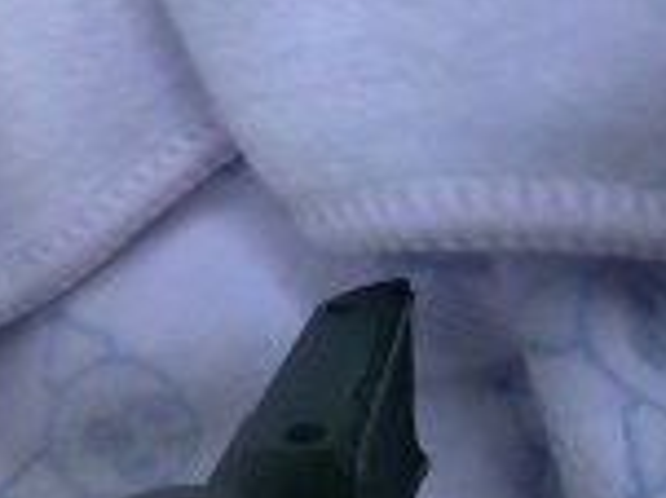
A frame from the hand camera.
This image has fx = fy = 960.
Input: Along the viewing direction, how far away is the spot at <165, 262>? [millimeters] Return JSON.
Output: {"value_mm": 138}
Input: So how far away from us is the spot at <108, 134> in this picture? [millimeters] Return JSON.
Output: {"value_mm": 149}
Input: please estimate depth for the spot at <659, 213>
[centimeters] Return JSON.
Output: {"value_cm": 9}
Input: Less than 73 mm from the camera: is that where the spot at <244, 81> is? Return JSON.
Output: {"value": false}
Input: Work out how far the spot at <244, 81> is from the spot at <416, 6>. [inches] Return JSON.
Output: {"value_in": 1}
